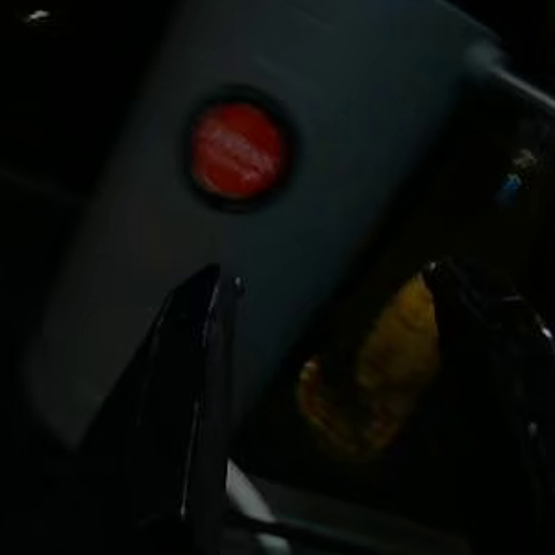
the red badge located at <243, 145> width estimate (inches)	1.3
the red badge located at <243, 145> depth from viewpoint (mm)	257
